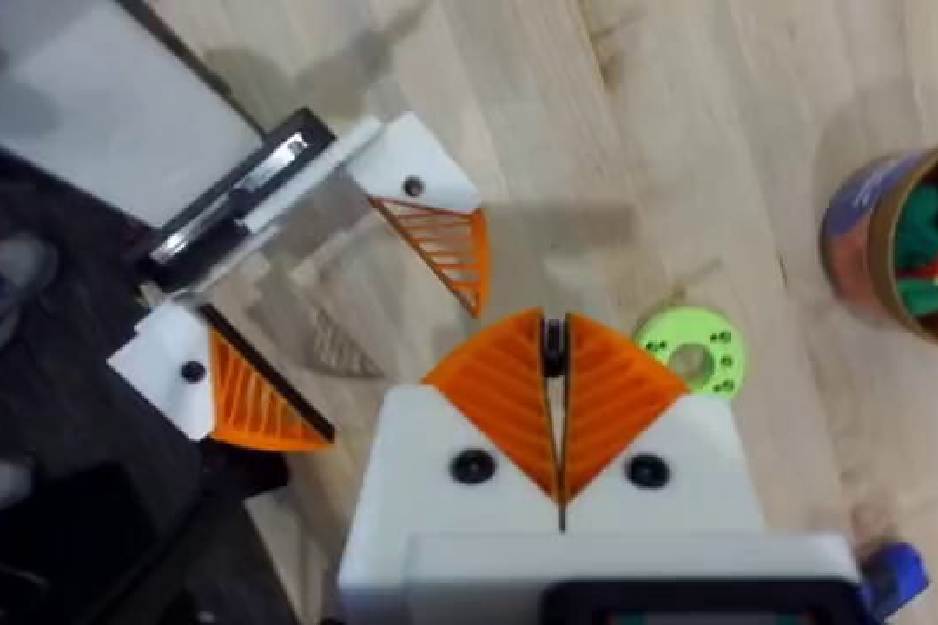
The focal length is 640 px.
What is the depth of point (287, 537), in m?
0.486
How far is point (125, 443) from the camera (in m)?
1.366
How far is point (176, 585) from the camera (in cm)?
33.0
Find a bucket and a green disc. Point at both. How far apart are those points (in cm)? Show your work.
Bucket: at (867, 202), depth: about 43.6 cm
Green disc: at (688, 332), depth: about 47.8 cm
Offset in the image plane: about 14.6 cm
Depth offset = 47.8 - 43.6 = 4.2 cm
Straight-line distance = sqrt(offset in the image plane^2 + depth offset^2) = sqrt(14.6^2 + 4.2^2) = 15.2 cm
